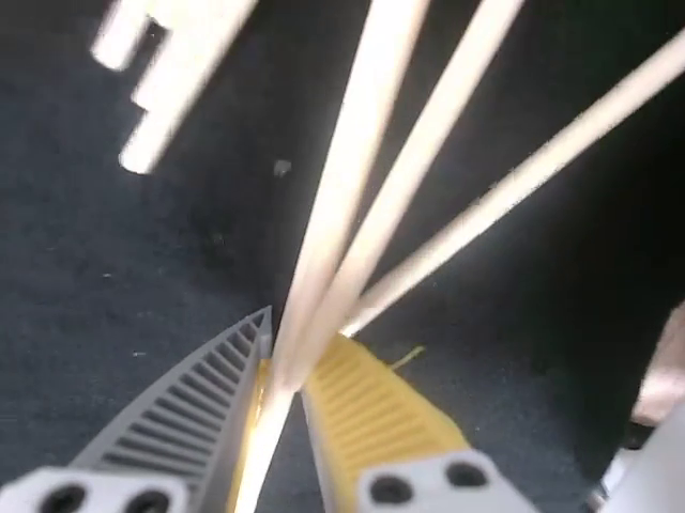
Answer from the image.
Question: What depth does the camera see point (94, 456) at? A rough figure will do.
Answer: 8 cm

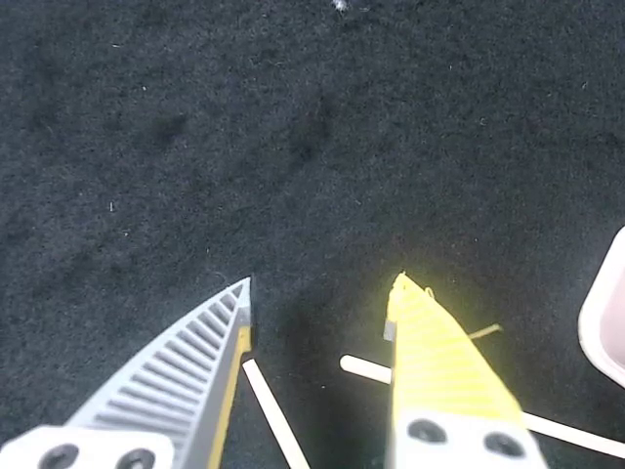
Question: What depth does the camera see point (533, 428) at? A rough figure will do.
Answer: 17 cm

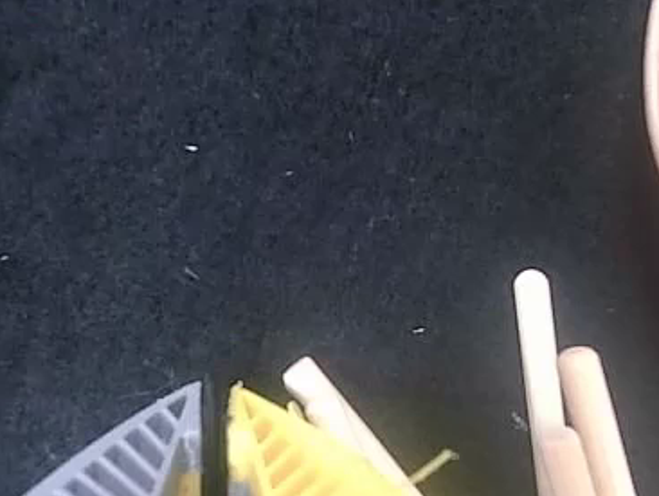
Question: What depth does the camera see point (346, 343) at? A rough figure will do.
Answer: 13 cm

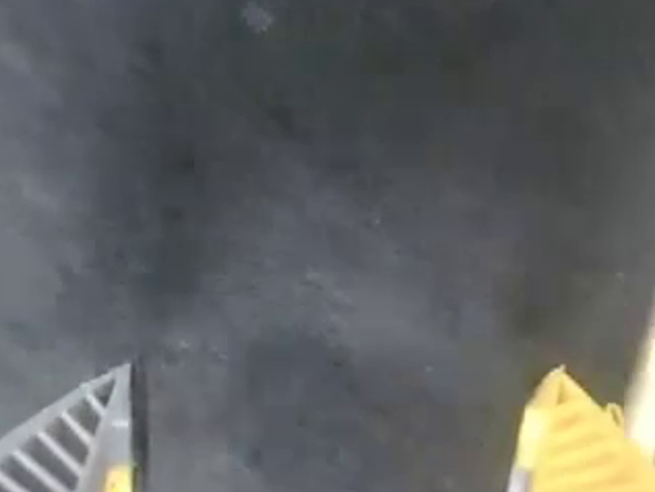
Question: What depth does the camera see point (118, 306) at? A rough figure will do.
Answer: 14 cm

